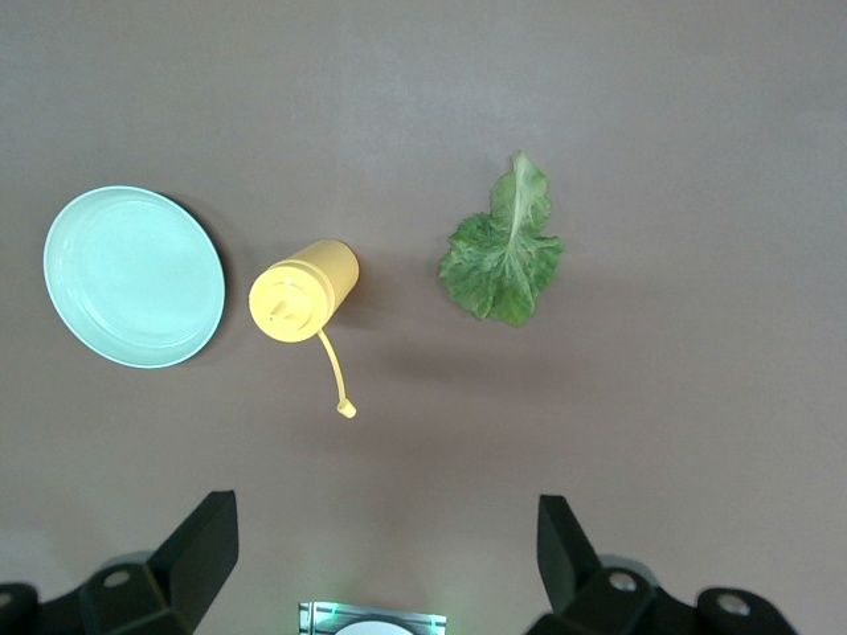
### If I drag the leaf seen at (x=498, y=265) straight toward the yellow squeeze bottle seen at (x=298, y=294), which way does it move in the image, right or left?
left

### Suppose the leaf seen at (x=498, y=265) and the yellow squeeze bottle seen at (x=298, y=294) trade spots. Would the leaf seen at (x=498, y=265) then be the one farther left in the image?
yes

